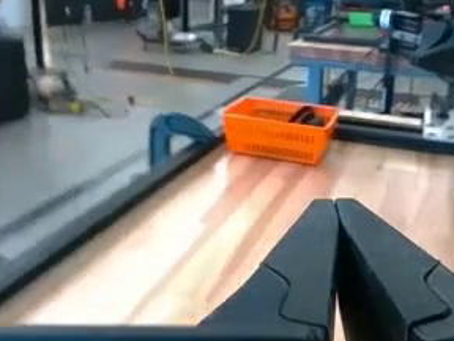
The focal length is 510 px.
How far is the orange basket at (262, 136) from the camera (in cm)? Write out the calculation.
Physical size ≈ 14.5 cm
Edge pixels: (224, 123), (332, 137)
Size in pixels = √((332 - 224)² + (137 - 123)²) = 109 px
Depth = focal length · physical size / size in pixels = 510 · 14.5 / 109 = 67.8 cm
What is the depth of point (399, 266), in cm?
7.3
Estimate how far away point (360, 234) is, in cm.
8.7
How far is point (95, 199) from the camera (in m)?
2.445
